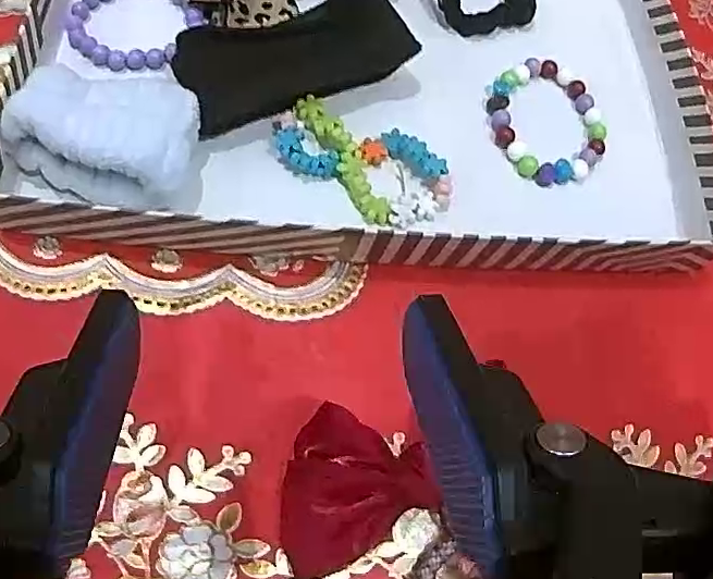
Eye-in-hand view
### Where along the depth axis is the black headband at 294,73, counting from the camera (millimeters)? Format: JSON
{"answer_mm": 281}

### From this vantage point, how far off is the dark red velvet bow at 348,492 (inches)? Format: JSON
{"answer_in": 9.2}

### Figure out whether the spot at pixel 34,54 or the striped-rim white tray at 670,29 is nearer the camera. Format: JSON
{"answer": "spot at pixel 34,54"}

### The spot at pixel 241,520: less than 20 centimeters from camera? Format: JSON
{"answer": false}

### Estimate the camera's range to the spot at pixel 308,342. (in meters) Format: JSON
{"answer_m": 0.268}

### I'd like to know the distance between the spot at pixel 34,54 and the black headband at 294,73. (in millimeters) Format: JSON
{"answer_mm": 122}

